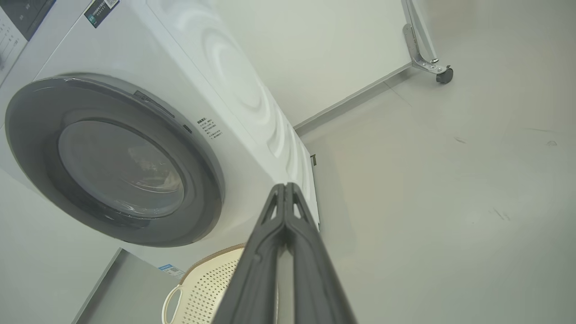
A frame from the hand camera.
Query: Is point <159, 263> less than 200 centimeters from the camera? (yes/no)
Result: Yes
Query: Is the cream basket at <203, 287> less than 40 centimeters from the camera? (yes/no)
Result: No
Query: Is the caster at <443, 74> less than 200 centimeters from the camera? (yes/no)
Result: Yes
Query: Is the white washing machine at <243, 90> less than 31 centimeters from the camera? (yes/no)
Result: No
